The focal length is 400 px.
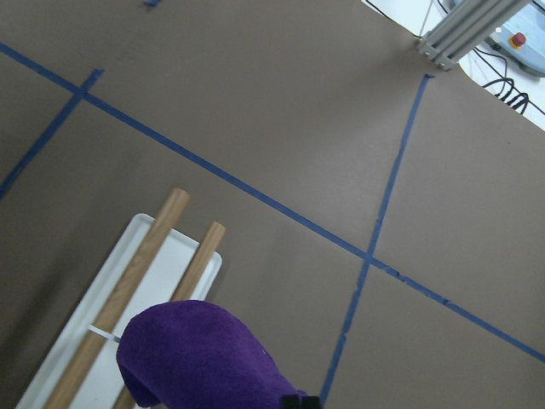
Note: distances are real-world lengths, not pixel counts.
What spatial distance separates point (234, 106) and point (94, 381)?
35.2 centimetres

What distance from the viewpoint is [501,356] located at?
549mm

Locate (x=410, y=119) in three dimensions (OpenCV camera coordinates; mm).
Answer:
(215, -136, 619)

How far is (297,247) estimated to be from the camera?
492 millimetres

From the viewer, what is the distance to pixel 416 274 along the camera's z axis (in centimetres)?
54.0

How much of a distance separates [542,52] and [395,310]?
791 millimetres

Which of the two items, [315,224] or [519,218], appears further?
[519,218]

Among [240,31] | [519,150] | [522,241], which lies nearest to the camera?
[240,31]

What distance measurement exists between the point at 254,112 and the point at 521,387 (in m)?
0.527

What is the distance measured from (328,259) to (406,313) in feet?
0.420

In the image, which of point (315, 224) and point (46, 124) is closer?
point (46, 124)

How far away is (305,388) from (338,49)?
18.84 inches

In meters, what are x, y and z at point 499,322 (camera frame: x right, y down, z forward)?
(0.324, 0.165, 0.564)

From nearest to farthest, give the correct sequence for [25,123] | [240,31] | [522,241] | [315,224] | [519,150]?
[25,123]
[315,224]
[240,31]
[522,241]
[519,150]

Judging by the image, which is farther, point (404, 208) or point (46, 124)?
point (404, 208)

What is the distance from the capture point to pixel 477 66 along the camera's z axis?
88.0 centimetres

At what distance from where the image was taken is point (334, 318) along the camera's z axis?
48.1cm

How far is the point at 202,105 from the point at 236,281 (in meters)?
0.225

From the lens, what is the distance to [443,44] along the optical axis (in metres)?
0.633

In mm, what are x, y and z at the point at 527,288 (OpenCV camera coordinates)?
(388, 124, 601)

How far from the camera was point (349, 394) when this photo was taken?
0.460m

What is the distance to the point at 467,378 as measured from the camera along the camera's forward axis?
0.520 m

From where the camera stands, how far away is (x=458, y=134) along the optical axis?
2.119 ft
